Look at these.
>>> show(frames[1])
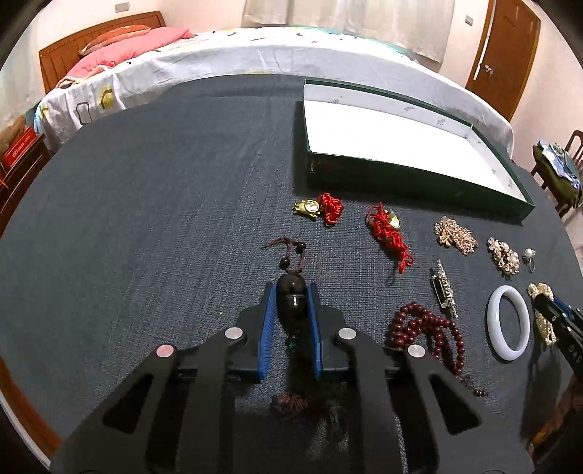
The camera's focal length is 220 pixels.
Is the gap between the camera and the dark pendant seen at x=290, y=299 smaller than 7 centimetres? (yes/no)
no

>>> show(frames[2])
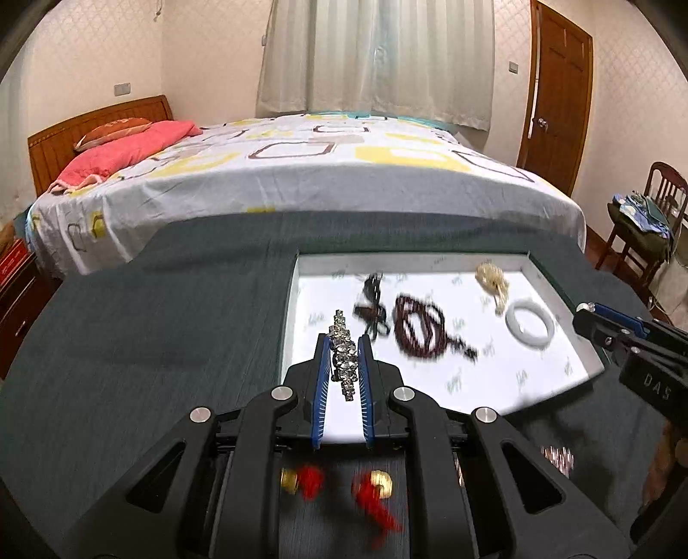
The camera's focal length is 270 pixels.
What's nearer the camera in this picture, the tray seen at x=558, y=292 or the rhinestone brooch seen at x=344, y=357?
the rhinestone brooch

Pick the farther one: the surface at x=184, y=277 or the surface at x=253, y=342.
the surface at x=184, y=277

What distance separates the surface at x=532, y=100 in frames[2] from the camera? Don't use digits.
one hundred thirty-six centimetres

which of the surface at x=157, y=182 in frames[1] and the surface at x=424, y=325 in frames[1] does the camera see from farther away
the surface at x=157, y=182 in frames[1]

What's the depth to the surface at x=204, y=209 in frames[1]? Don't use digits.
sixteen centimetres

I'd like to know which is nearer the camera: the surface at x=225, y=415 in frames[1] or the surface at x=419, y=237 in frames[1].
the surface at x=225, y=415 in frames[1]

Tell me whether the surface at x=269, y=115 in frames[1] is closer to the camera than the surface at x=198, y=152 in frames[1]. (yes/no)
no

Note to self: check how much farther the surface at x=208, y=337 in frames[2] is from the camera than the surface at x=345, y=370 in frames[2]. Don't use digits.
twelve centimetres

